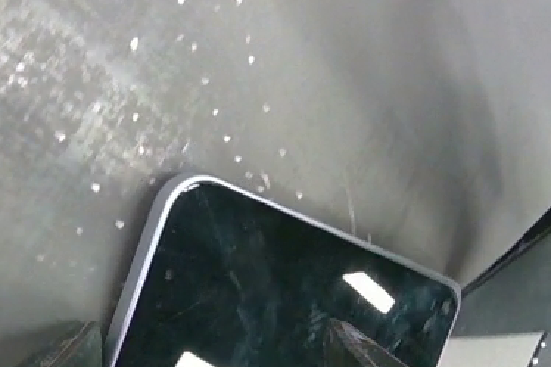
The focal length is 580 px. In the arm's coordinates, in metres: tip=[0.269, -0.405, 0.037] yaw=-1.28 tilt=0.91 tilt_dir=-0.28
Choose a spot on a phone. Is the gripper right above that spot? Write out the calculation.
Phone: at (237, 283)
Where the gripper would land: (186, 327)
Gap right in the picture ~ 0.018 m
Gap up in the picture ~ 0.010 m
Picture right, in the arm's axes = (cos(yaw), sin(yaw)) = (cos(-1.28), sin(-1.28)) = (0.287, -0.958)
Picture up, in the arm's axes = (-sin(yaw), cos(yaw)) = (0.958, 0.287)
Move = gap right * picture right + gap up * picture up = 0.018 * (0.287, -0.958) + 0.010 * (0.958, 0.287) = (0.015, -0.014) m
Target = tip + move = (0.269, -0.405) + (0.015, -0.014) = (0.284, -0.419) m
Length of the move = sqrt(0.015**2 + (-0.014)**2) = 0.021 m
Lined up (within 0.02 m)? 0.021 >= 0.02, so no
